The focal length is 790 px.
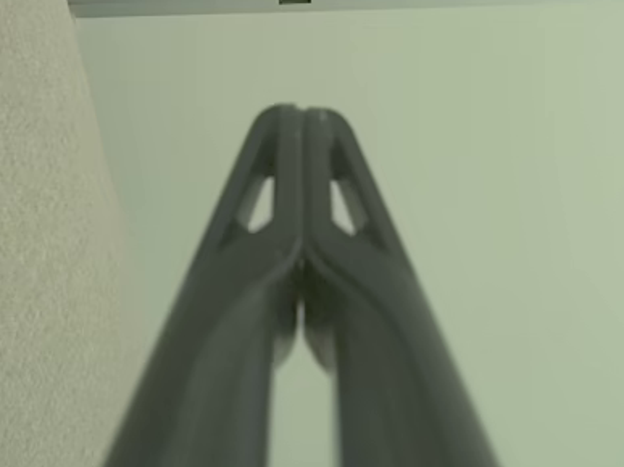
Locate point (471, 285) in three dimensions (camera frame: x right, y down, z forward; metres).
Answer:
(0.204, 0.063, 1.046)

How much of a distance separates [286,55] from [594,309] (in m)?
0.53

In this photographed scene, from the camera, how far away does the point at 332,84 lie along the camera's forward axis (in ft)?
2.84

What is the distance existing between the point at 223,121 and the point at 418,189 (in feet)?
0.81

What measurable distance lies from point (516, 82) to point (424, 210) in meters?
0.20

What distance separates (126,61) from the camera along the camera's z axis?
2.794 feet

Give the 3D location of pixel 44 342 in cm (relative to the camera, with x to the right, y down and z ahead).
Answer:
(-13.6, 5.4, 40.5)

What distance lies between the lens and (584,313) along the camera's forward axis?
1.06 meters

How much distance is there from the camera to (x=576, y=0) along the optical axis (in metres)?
0.79

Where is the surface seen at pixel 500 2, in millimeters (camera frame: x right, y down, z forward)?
(196, -239, 793)

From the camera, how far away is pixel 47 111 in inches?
15.78

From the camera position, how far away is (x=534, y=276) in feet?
3.35

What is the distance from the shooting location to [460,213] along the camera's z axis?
970 millimetres

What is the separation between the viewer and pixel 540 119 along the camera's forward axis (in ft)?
2.90

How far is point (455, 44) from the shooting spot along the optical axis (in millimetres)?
827
